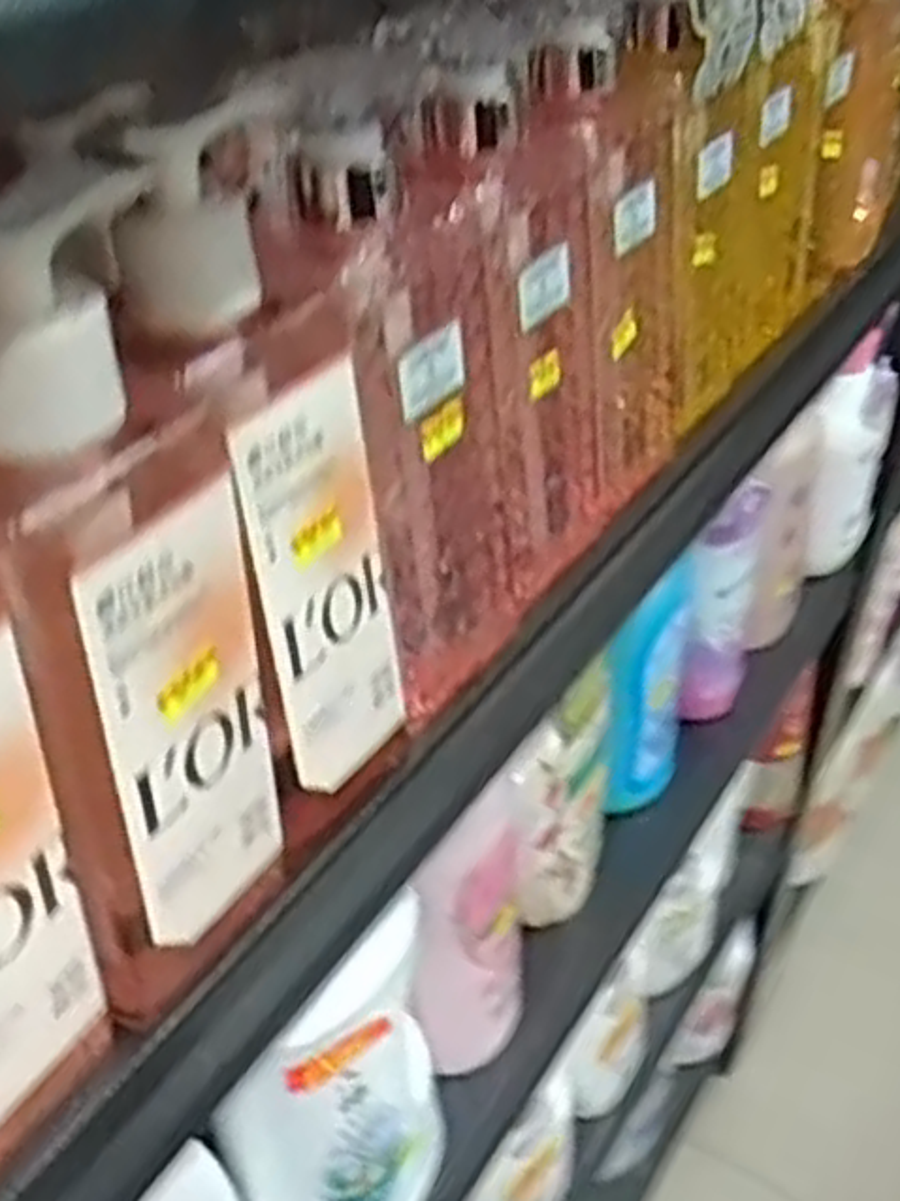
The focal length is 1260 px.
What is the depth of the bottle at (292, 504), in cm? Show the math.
Endpoints: (166, 120), (351, 805)
Physical size ≈ 20.2 cm
Size in the image = √((351 − 166)² + (805 − 120)²) = 710 px
Depth = focal length × physical size / size in the image = 1260 × 20.2 / 710 = 35.8 cm
